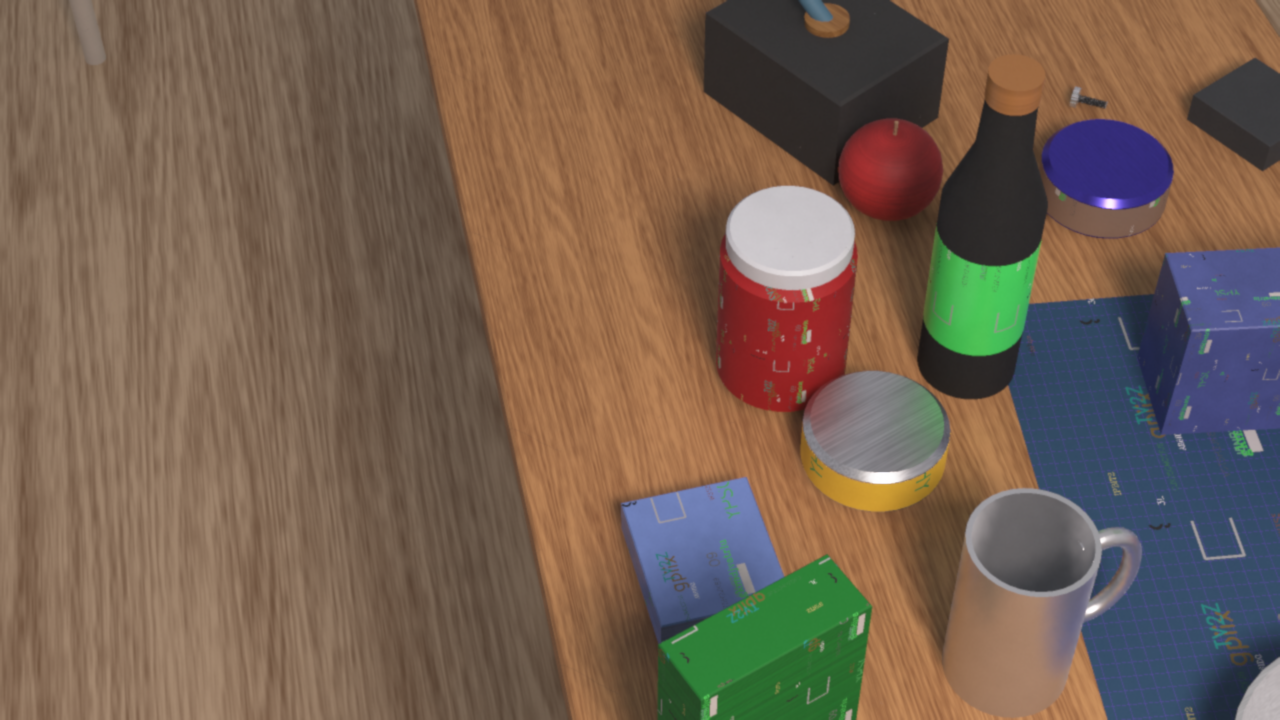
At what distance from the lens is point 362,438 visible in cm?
229.9

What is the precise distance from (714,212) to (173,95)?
153.9cm

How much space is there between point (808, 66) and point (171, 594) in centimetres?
112.7

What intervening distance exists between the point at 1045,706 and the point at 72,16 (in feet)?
6.907

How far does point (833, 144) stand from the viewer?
1.322m

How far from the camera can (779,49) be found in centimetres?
132.9

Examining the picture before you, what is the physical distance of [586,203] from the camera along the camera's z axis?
1.339m

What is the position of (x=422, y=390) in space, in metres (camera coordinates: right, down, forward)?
(-0.252, 0.035, 2.347)

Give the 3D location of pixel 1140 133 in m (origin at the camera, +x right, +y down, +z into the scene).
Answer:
(0.329, -0.149, 1.330)

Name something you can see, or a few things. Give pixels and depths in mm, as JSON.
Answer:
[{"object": "can", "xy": [874, 441], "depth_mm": 1157}, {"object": "box", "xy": [1243, 112], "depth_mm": 1360}]

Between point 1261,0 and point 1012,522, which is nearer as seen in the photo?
point 1012,522

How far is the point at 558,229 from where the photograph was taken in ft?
4.340

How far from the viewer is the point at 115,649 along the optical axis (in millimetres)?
2111

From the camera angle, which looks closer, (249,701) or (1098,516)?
(1098,516)

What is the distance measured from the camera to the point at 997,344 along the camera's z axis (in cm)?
118.9

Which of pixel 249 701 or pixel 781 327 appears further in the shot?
pixel 249 701

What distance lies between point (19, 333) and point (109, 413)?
0.590 ft

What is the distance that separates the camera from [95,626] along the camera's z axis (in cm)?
213.0
